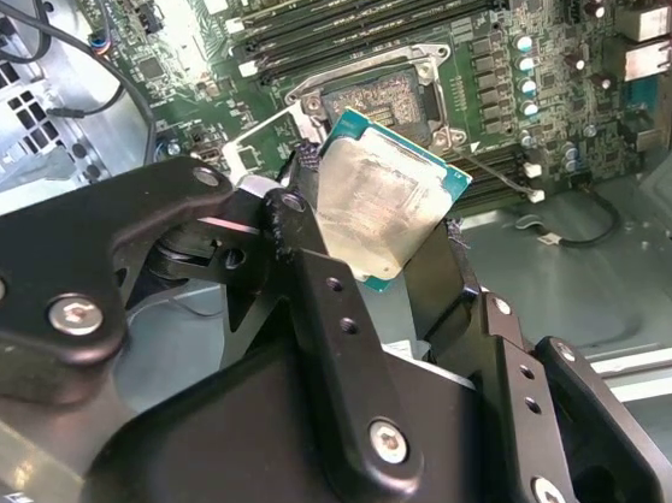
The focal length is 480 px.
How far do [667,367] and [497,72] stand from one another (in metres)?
0.180

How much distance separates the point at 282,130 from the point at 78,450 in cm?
26.9

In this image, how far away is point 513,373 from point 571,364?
0.081 ft

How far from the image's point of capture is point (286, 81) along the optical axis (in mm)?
287

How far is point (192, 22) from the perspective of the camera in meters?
0.268

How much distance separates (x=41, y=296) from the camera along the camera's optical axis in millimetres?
61

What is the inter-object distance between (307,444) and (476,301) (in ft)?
0.231

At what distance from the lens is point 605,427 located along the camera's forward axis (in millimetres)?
93

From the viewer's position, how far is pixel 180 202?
3.62 inches

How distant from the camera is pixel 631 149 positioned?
0.305 metres

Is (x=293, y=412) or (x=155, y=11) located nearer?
(x=293, y=412)

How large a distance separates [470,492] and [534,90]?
0.897 feet

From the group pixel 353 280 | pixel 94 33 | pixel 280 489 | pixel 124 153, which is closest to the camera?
pixel 280 489

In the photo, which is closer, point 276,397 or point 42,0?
point 276,397

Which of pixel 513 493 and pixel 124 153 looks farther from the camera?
pixel 124 153

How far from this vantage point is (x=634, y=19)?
243 mm

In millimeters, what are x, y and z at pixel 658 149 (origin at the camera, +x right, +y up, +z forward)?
(194, 61, 282)

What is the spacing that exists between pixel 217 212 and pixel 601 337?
8.50 inches

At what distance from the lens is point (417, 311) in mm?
141

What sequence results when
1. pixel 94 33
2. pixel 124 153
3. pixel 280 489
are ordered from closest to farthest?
pixel 280 489 → pixel 94 33 → pixel 124 153

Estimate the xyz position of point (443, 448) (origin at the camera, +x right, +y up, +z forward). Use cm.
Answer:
(1.7, -3.0, 7.4)

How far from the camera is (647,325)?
0.235 meters

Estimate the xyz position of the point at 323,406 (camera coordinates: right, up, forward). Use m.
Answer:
(-0.002, -0.021, 0.066)
